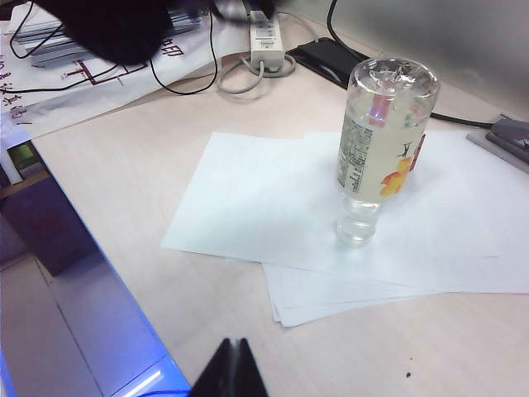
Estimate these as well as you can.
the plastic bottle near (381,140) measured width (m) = 0.063
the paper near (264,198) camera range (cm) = 47.0
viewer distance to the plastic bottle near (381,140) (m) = 0.291
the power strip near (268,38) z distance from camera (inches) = 26.5
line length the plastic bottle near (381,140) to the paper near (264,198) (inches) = 8.2
